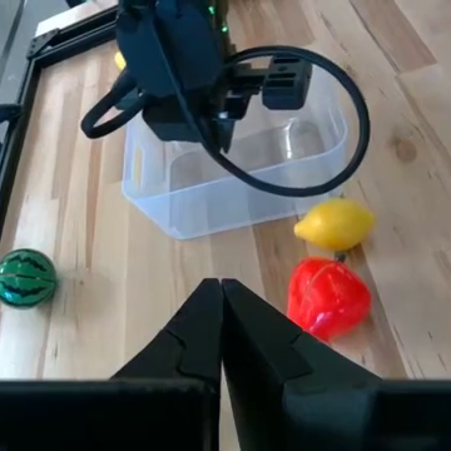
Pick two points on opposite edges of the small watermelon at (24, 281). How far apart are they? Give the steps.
Real span ≈ 6.0 cm
Endpoints: (17, 249), (31, 306)
Apparent span = √((31 − 17)² + (306 − 249)²) = 59 px
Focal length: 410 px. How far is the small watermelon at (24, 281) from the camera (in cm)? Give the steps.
Distance from the camera = focal length × real span / apparent span = 410 × 6.0 / 59 = 41.7 cm
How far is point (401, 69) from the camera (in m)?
0.429
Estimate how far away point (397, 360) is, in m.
0.289
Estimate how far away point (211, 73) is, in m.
0.269
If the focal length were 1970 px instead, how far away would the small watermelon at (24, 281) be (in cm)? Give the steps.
Distance from the camera = focal length × real span / apparent span = 1970 × 6.0 / 59 = 200.3 cm
